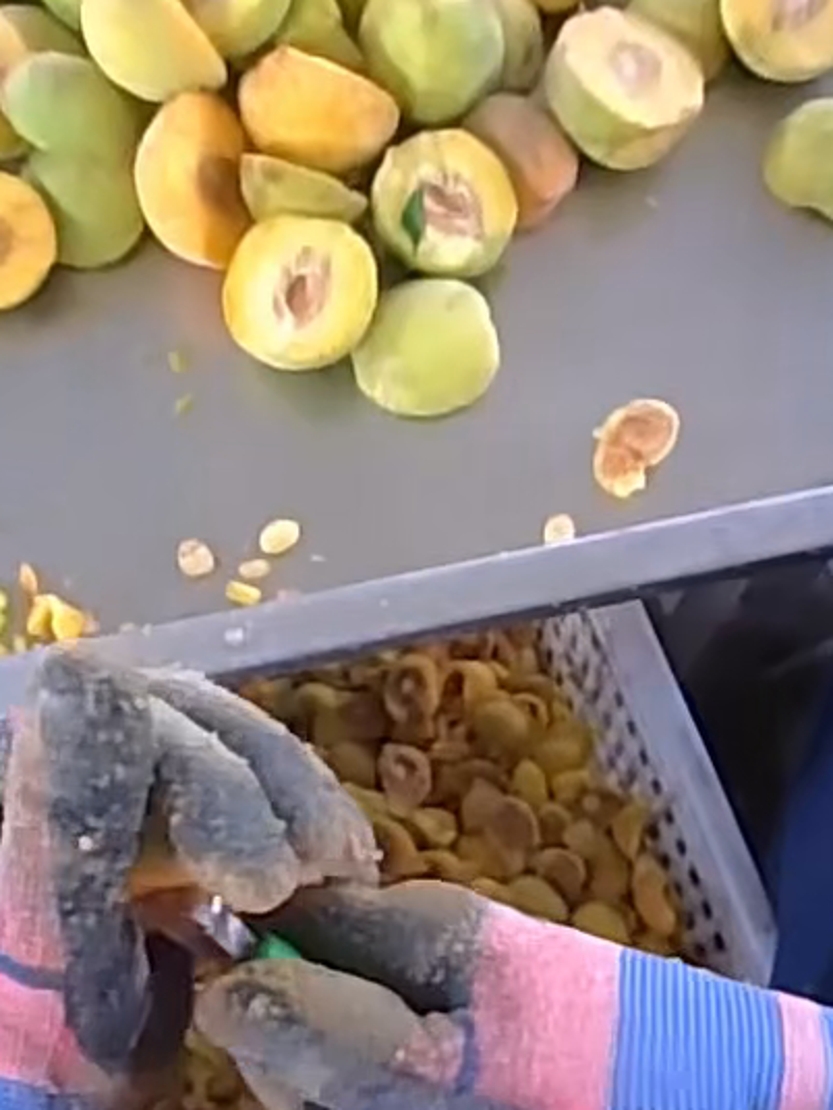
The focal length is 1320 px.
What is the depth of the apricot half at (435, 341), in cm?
51.4
